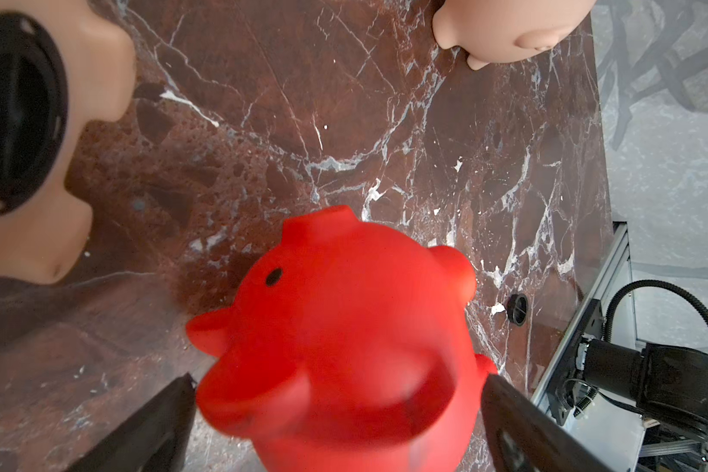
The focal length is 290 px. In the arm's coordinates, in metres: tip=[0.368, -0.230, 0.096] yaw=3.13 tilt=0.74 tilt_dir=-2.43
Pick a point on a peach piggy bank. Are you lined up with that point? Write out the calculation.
Peach piggy bank: pixel (13, 118)
Spot straight below the gripper: (336, 391)
Error right in the picture: about -0.078 m
Error up in the picture: about 0.075 m
Picture right, in the arm's axes = (cos(yaw), sin(yaw)) = (cos(3.13), sin(3.13)) = (-1.000, 0.012)
Picture up, in the arm's axes = (-sin(yaw), cos(yaw)) = (-0.012, -1.000)
Move = error right * picture right + error up * picture up = -0.078 * (-1.000, 0.012) + 0.075 * (-0.012, -1.000) = (0.077, -0.076) m
Target = tip + move = (0.368, -0.230) + (0.077, -0.076) = (0.445, -0.306) m
Distance to move = sqrt(0.077^2 + (-0.076)^2) = 0.108 m
Lined up (within 0.02 m)? 0.108 >= 0.02, so no
